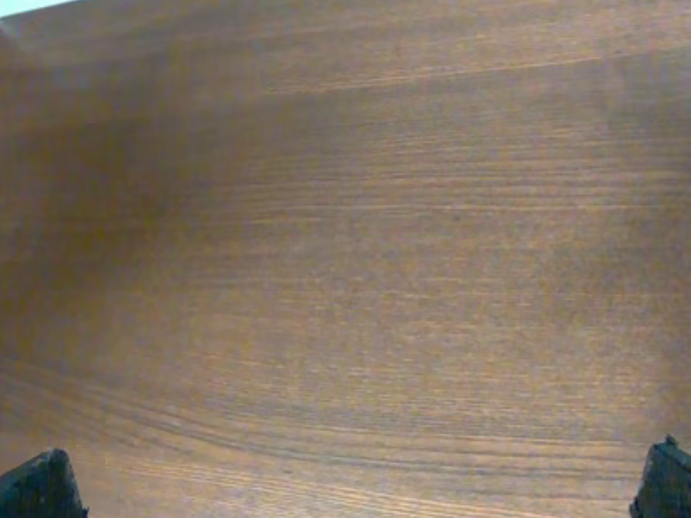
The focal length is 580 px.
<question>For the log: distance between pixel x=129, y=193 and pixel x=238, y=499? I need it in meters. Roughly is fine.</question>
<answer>Approx. 0.27 m</answer>
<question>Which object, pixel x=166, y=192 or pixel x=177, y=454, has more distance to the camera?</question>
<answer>Pixel x=166, y=192</answer>
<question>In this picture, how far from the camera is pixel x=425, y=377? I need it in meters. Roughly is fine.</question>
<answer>Approx. 0.35 m</answer>
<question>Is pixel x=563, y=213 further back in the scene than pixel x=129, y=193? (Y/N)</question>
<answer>N</answer>
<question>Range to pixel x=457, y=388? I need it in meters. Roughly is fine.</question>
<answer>Approx. 0.34 m</answer>
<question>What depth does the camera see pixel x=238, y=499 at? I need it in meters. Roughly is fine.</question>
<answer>Approx. 0.37 m</answer>
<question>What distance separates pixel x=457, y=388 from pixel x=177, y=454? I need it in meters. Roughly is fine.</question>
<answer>Approx. 0.20 m</answer>
